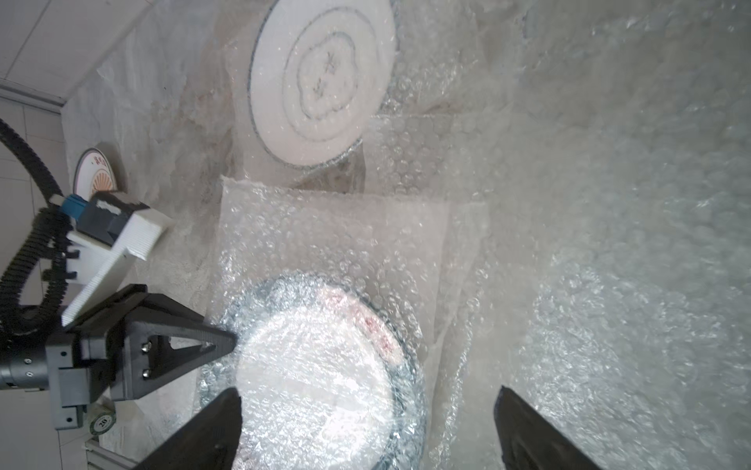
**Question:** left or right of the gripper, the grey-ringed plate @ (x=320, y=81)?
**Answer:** left

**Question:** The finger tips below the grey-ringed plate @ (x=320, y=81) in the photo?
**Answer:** yes

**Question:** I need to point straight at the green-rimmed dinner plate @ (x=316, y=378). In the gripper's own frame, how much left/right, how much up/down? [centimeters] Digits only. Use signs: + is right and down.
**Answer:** (-5, 13)

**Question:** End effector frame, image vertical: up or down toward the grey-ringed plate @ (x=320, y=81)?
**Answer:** up

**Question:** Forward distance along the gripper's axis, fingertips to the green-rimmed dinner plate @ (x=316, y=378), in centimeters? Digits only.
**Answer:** 10

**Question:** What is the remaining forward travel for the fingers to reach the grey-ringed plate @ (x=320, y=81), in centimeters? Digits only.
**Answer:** 26

